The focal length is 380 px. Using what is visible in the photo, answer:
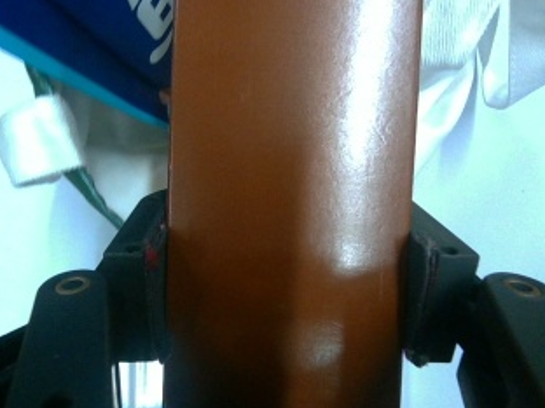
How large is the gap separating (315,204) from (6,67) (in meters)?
0.33

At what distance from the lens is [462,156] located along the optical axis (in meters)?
0.27

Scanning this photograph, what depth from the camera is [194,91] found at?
8.1 centimetres

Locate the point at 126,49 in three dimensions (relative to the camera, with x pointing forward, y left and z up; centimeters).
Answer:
(13.6, 5.4, 5.7)

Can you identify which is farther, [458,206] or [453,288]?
[458,206]

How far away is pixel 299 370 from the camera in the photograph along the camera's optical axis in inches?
3.12

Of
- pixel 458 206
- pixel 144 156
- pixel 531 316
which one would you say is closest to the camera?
pixel 531 316

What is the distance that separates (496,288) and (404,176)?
0.03 m

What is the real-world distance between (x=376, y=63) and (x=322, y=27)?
13 mm

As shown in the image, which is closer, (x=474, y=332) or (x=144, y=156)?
(x=474, y=332)

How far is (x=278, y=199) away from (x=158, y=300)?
0.03 m

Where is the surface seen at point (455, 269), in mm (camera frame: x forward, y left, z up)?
(76, -35, -13)

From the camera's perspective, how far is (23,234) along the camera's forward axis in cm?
27.9

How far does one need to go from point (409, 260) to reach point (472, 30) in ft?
0.42

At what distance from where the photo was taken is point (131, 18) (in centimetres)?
12.9

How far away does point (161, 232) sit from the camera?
0.265ft

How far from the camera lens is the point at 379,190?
0.08 metres

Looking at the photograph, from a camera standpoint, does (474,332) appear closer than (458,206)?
Yes

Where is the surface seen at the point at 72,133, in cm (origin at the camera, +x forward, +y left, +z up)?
(11.3, 6.3, 2.2)

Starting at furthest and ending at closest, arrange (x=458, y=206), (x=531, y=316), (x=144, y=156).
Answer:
(x=458, y=206) → (x=144, y=156) → (x=531, y=316)

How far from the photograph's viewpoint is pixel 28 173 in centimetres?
11.2

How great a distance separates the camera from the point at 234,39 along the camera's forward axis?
0.08 meters
